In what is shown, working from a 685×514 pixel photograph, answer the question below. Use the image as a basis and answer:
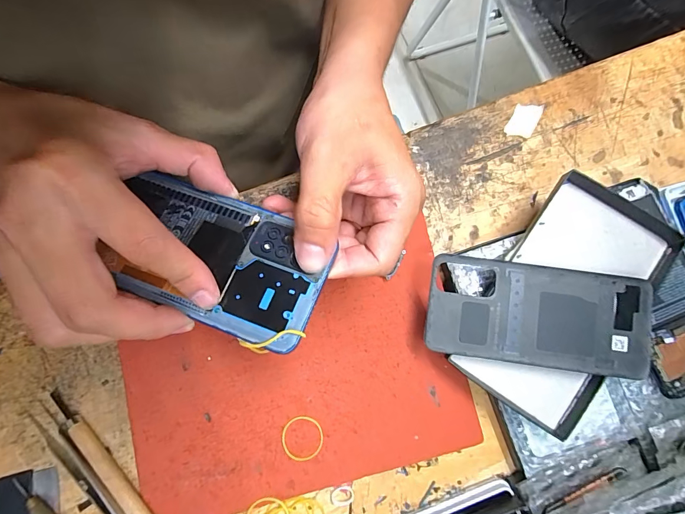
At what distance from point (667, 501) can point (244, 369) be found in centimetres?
25.9

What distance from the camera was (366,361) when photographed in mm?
290

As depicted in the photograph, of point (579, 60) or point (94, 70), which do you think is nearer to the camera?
point (94, 70)

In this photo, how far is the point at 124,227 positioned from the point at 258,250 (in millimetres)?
68

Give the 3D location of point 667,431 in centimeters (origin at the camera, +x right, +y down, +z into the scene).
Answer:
(23.5, 12.6, 27.1)

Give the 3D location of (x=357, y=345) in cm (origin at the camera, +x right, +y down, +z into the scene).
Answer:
(1.2, 6.8, 29.1)

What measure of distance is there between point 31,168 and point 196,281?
78 mm

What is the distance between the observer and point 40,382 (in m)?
0.273

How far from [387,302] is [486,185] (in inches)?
5.33

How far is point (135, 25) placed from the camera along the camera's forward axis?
23.5 cm

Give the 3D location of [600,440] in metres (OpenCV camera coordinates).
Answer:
(0.188, 0.134, 0.274)

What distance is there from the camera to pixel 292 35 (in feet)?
0.989

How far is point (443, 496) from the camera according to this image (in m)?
0.282

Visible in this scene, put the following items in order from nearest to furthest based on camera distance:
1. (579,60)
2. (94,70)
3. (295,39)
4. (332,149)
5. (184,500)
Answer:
1. (332,149)
2. (94,70)
3. (184,500)
4. (295,39)
5. (579,60)

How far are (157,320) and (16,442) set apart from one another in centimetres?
19.2

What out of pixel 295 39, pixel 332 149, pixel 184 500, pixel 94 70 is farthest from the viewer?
pixel 295 39

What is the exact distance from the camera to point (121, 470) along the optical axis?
26.6cm

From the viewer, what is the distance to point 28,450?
265mm

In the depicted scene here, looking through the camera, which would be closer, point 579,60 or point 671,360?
point 671,360

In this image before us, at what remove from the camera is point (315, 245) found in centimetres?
19.2

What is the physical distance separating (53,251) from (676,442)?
1.303 feet

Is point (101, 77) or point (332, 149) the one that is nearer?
point (332, 149)

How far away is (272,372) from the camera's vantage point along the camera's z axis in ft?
0.927
